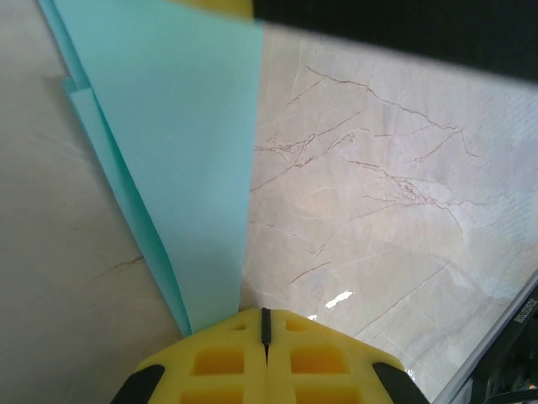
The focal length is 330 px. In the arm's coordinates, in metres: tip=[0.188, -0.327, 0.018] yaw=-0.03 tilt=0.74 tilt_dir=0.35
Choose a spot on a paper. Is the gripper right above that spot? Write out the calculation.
Paper: pixel (171, 71)
Spot straight below the gripper: (260, 323)
Gap right in the image ≈ -0.024 m
Gap up in the image ≈ 0.065 m
Image right, in the arm's axes = (cos(yaw), sin(yaw)) = (cos(-0.03), sin(-0.03)) = (1.000, -0.030)
Image up, in the arm's axes = (-sin(yaw), cos(yaw)) = (0.030, 1.000)
Move = gap right · image right + gap up · image up = -0.024 · (1.000, -0.030) + 0.065 · (0.030, 1.000) = (-0.022, 0.066) m
Goal = tip + move = (0.188, -0.327) + (-0.022, 0.066) = (0.166, -0.261) m
Length of the move = √((-0.022)² + 0.066²) = 0.070 m
Lined up (within 0.02 m)? 0.070 ≥ 0.02, so no
